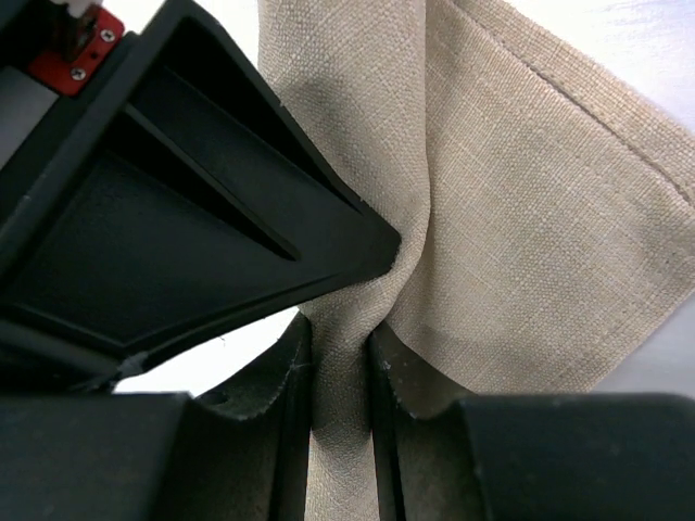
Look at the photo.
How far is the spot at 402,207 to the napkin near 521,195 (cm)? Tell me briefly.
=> Around 3.3 centimeters.
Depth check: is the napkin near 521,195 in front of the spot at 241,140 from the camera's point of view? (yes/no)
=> No.
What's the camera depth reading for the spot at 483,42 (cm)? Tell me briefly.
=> 11.2 centimeters, roughly.
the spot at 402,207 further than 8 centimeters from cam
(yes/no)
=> Yes.
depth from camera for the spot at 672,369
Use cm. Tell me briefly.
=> 10.6 centimeters from the camera.
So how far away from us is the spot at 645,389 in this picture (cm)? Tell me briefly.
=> About 11.1 centimeters.
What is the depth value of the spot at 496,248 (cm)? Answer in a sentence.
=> That's 12.2 centimeters.
